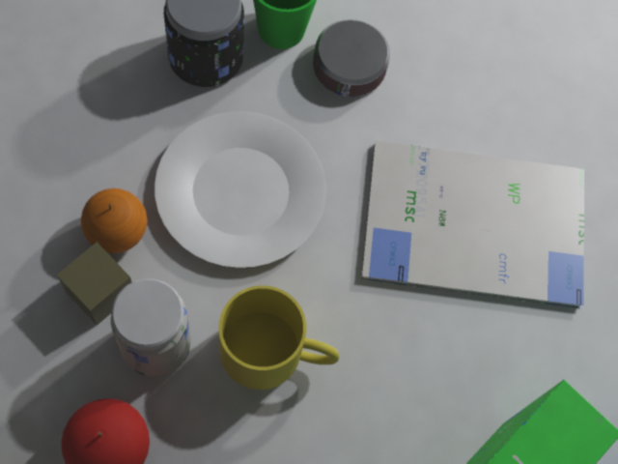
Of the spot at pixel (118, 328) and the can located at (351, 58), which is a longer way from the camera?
can located at (351, 58)
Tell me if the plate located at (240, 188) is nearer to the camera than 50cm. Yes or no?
no
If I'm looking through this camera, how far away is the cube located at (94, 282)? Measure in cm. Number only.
93.4
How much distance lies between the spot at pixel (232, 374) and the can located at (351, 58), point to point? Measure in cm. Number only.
37.5
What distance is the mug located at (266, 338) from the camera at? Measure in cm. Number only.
97.4
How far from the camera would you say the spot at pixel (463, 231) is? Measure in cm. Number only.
102.8
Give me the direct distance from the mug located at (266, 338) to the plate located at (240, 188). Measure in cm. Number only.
16.8
